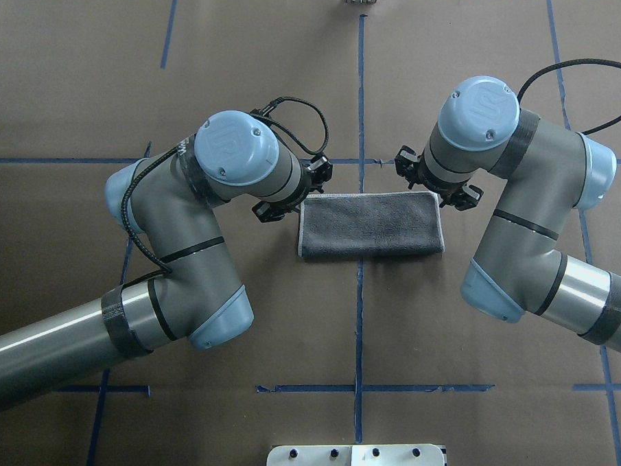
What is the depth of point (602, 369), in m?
0.767
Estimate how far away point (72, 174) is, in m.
0.888
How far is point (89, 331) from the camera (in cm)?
48.9
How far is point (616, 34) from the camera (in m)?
1.011
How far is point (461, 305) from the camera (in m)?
0.803
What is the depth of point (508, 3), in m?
1.033
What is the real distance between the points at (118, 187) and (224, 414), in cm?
40.6
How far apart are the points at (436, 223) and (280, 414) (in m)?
0.404
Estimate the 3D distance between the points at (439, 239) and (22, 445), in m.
0.716
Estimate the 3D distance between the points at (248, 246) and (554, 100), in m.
0.649
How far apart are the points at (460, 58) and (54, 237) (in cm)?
82.8
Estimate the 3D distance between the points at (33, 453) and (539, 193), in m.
0.805
